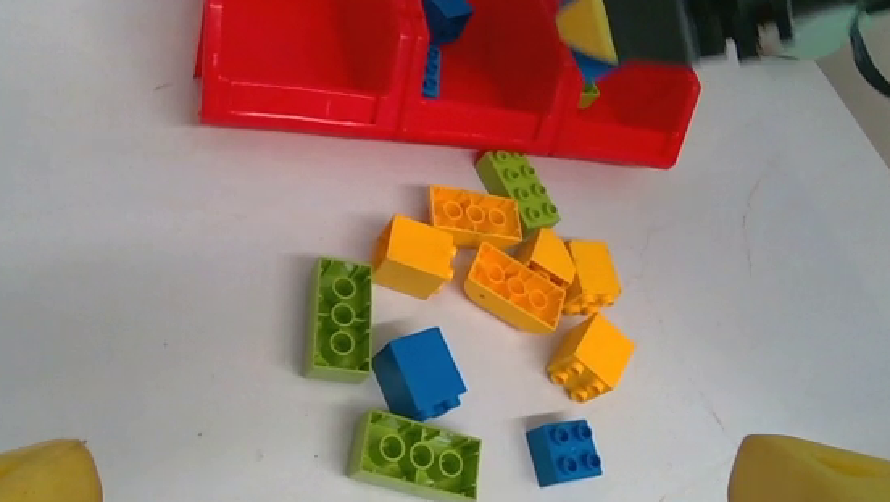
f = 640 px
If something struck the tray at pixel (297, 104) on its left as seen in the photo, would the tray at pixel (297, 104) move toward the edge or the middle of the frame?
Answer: The middle.
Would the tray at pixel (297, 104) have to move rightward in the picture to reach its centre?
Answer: Yes.
